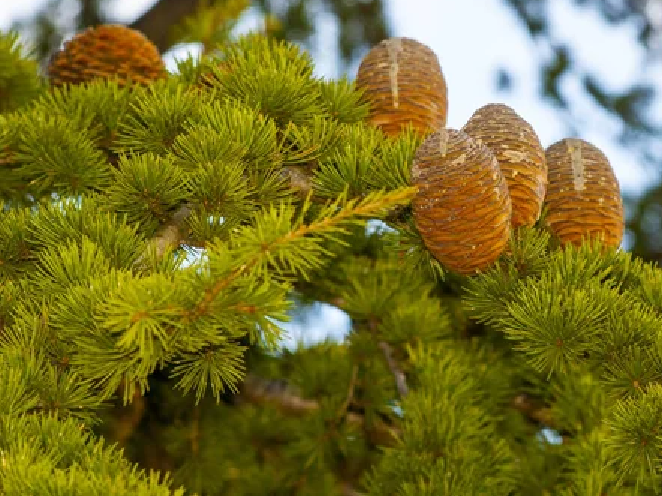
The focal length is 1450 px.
So how far is the spot at pixel <453, 396> from the cone cluster at <486, 165>?
Answer: 0.256 metres
I want the one farther from the camera, the cone cluster at <486, 165> or the spot at pixel <453, 396>.
Answer: The spot at pixel <453, 396>
How distant is the spot at pixel <559, 325> from the cedar cone at <460, 201>?
Answer: 0.087 metres
quick q: the cedar cone at <460, 201> under 0.4 metres from the cam? Reply YES or NO.
Answer: NO
Depth estimate for the spot at pixel <131, 248>, please.
Answer: 0.800 metres
What distance is there between the spot at pixel <131, 248> and the spot at pixel <47, 292>?
Answer: 0.051 metres
How far from the camera would you say the spot at pixel <559, 325> is?
Answer: 0.797 metres
How far away does the spot at pixel <47, 292> sit from the point where this was shot?
Answer: 0.780 metres
